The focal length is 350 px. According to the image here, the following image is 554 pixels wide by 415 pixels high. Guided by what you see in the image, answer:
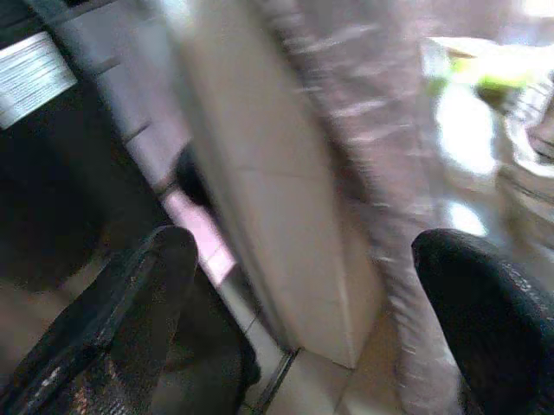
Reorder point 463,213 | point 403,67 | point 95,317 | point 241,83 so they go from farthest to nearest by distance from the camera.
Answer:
point 241,83
point 463,213
point 403,67
point 95,317

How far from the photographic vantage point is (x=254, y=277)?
68.3 centimetres

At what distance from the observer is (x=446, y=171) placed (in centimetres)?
18.0

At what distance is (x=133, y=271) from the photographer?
0.234 ft

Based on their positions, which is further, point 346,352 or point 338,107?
point 346,352

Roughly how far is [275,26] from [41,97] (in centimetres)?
24.1

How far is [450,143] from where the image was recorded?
17.5 centimetres

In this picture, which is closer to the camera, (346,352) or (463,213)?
(463,213)

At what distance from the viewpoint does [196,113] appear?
0.416 m

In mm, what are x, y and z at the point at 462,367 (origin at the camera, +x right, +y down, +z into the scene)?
(42, 37, 81)

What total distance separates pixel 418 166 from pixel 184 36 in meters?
0.276

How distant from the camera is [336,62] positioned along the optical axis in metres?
0.143

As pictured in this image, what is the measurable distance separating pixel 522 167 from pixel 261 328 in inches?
28.91

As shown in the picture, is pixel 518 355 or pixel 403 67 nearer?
pixel 518 355

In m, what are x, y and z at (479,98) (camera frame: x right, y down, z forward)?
(0.099, -0.055, 0.174)

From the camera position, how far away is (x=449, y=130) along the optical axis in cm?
17.4

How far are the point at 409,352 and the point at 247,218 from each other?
323mm

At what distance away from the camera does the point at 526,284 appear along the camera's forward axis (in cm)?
6.5

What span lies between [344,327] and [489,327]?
601 mm

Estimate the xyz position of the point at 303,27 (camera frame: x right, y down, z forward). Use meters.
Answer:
(0.009, -0.071, 0.138)

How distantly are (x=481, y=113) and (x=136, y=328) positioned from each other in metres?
0.176

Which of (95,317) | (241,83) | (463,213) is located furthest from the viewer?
(241,83)

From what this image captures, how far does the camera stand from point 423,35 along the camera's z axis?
0.177 m
